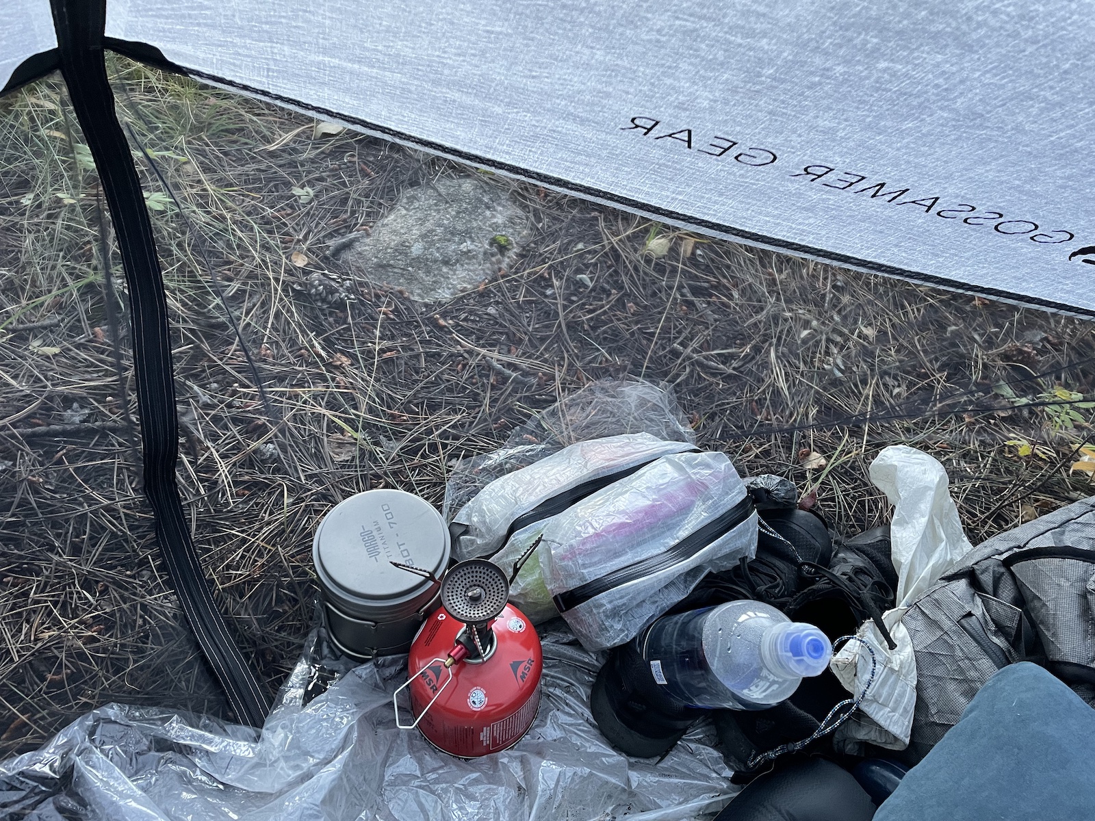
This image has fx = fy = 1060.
distance camera the black zipper tape at (657, 559)
Measure in mm.

773mm.

Distance from the white plastic bag at (916, 572) to the black zipper tape at (657, 559)? Measure in mm.

219mm.

Pick the nearer of the clear plastic bag at (571, 429) and the red fuel canister at (475, 667).

The red fuel canister.

Q: distance between the clear plastic bag at (571, 429) and the point at (764, 427)? Measure in mm.

187mm.

How much distance separates the camera from the white plastic bag at (916, 572)? Measure in mm.

834mm.

